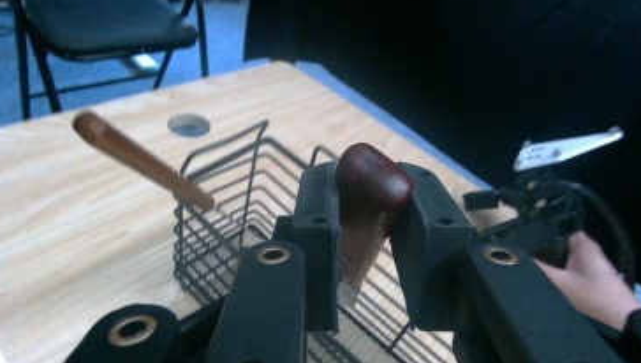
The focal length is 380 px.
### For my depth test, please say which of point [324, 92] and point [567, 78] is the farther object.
point [567, 78]

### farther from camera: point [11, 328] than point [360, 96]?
no

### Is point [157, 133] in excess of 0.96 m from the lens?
no

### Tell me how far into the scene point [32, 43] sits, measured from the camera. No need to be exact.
0.86 m

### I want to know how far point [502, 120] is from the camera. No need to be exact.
1.20 m

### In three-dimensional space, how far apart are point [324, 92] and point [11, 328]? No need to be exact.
0.48 m

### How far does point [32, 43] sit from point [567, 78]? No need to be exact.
1.35 m

